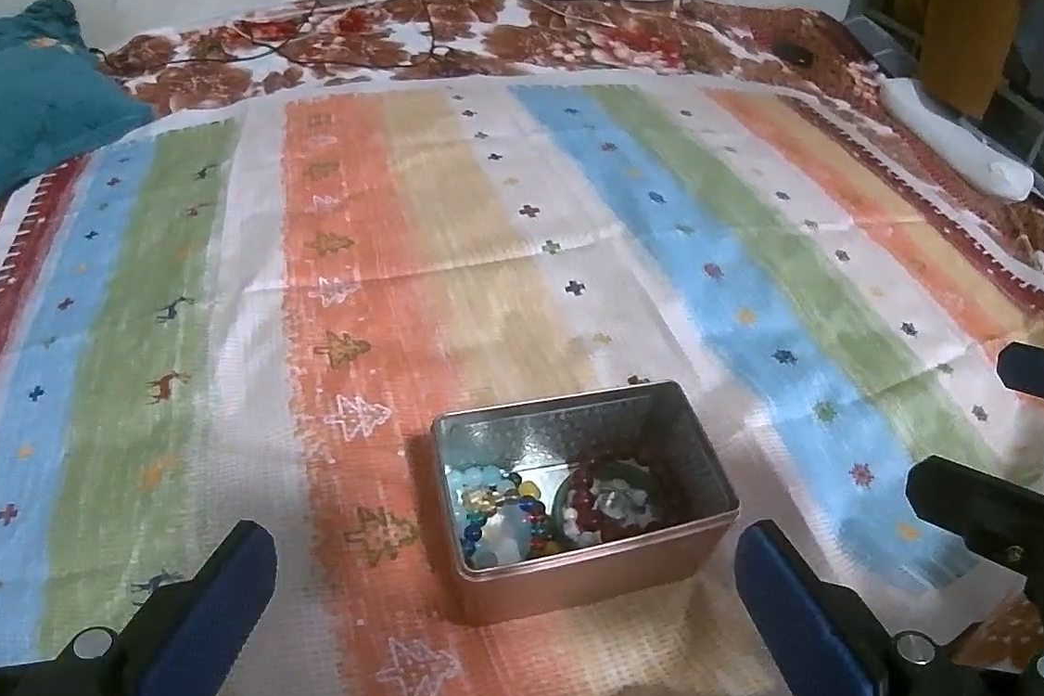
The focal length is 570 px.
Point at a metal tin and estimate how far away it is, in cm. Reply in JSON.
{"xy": [538, 438], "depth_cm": 31.9}
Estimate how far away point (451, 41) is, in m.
0.83
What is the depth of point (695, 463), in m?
0.29
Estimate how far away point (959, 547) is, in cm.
28.2
